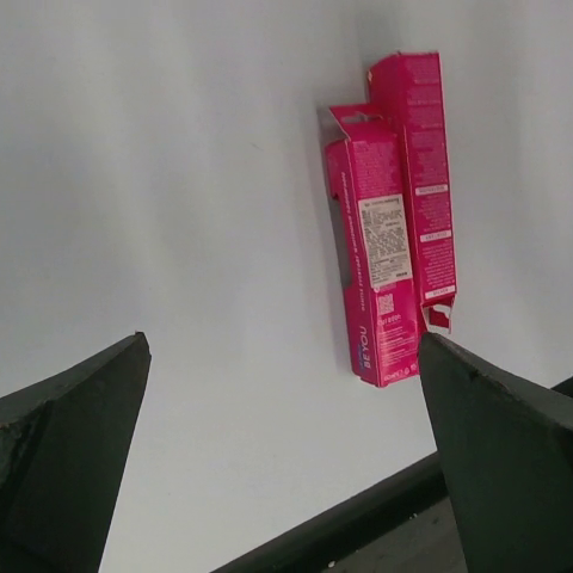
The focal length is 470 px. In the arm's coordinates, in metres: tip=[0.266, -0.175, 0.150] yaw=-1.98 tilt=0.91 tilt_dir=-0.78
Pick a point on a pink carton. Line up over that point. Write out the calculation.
Pink carton: pixel (363, 160)
Where the gripper would land: (184, 308)
Error right in the image ≈ 0.102 m
Error up in the image ≈ 0.088 m
Image right, in the arm's axes = (cos(yaw), sin(yaw)) = (cos(-1.98), sin(-1.98)) = (-0.398, -0.917)
Image up, in the arm's axes = (-sin(yaw), cos(yaw)) = (0.917, -0.398)
Move = error right × image right + error up × image up = 0.102 × (-0.398, -0.917) + 0.088 × (0.917, -0.398) = (0.040, -0.129) m
Goal = tip + move = (0.266, -0.175) + (0.040, -0.129) = (0.306, -0.304) m
Length of the move = √(0.040² + (-0.129)²) = 0.135 m
Already lined up (within 0.02 m)? 0.135 ≥ 0.02, so no
